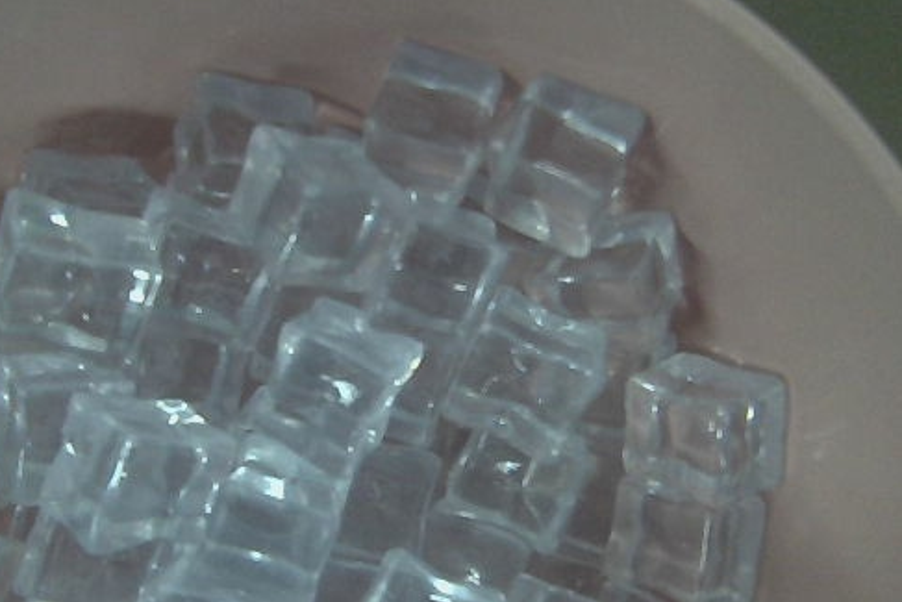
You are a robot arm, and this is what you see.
The distance between the lens and the ice near (560, 162) is 16 centimetres.
